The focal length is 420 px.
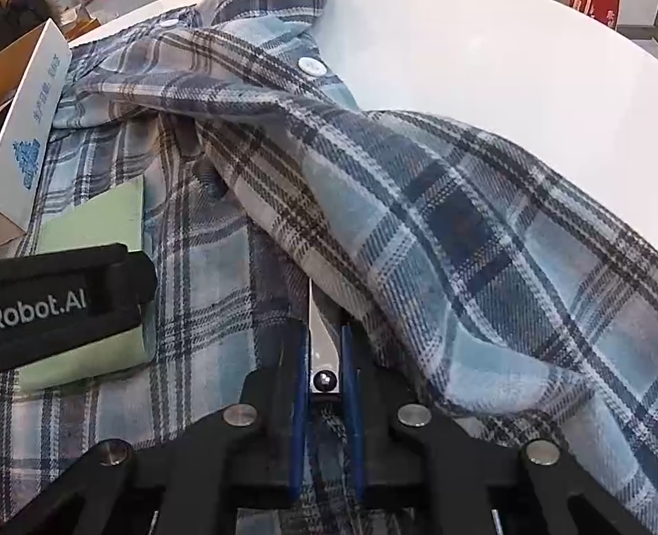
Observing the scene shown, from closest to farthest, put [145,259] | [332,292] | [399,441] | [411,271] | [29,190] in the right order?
[399,441] → [411,271] → [332,292] → [145,259] → [29,190]

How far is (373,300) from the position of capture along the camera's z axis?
110 mm

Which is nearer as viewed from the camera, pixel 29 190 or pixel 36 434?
pixel 36 434

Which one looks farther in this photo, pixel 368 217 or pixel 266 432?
pixel 368 217

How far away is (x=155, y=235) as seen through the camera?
0.564ft

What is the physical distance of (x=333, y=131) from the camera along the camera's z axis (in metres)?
0.10

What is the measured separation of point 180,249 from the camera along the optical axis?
0.17m

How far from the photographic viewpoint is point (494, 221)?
0.366 ft

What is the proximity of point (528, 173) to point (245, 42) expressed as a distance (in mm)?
128

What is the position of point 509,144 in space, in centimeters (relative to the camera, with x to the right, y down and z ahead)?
(6.1, -4.0, 12.7)

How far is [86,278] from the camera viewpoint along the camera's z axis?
0.278 ft

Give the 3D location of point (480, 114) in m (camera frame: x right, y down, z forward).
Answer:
(0.069, -0.067, 0.173)

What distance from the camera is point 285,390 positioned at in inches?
3.56

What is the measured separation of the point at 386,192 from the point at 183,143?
13.2 cm

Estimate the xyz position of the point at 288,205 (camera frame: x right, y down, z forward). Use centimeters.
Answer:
(-1.3, -2.0, 13.5)

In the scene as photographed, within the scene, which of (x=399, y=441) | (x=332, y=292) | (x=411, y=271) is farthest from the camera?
(x=332, y=292)

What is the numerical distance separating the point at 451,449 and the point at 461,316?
4.2 cm

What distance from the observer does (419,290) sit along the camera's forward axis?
0.10 metres

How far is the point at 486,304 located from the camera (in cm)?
10.9

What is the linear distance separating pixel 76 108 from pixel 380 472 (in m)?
0.28

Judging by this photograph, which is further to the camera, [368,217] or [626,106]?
[626,106]

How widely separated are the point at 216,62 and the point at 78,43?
255 mm

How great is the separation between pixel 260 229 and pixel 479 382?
101 millimetres
